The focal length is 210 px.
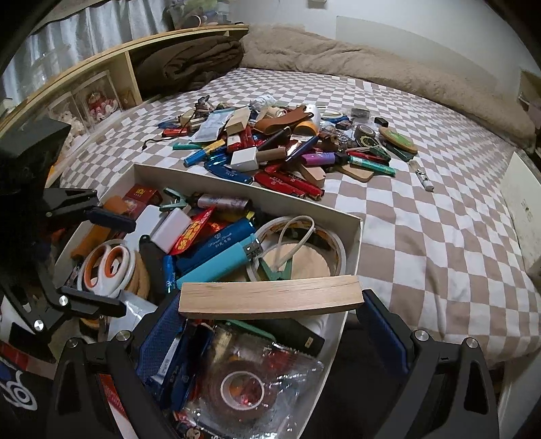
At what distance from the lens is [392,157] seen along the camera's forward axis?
33.7cm

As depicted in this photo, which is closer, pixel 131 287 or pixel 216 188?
pixel 131 287

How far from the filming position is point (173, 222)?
8.00 inches

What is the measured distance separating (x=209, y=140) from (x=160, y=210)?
0.192 m

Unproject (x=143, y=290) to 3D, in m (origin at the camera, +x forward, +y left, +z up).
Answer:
(0.161, 0.119, -0.064)

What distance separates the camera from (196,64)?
0.649 metres

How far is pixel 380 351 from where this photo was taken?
71 millimetres

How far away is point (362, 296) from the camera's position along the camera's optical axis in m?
0.098

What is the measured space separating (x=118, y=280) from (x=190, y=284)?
0.110m

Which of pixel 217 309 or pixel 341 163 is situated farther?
pixel 341 163

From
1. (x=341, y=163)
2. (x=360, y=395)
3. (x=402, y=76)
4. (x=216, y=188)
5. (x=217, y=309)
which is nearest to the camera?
(x=217, y=309)

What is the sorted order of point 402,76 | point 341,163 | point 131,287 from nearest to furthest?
1. point 131,287
2. point 341,163
3. point 402,76

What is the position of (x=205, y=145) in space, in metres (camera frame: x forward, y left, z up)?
(0.376, 0.126, 0.144)

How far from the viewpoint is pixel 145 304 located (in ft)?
0.490

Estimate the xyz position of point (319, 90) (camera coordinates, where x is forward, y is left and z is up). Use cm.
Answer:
(66.3, -17.8, 48.7)

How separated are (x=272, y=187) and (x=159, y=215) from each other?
14.9 cm

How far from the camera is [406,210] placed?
0.782 ft

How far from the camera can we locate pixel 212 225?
0.747ft

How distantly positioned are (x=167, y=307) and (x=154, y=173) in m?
0.229

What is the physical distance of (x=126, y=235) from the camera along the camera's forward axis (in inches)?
8.44

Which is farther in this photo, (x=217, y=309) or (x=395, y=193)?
(x=395, y=193)

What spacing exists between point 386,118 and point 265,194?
1.703 feet

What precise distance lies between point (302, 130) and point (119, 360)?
381 mm
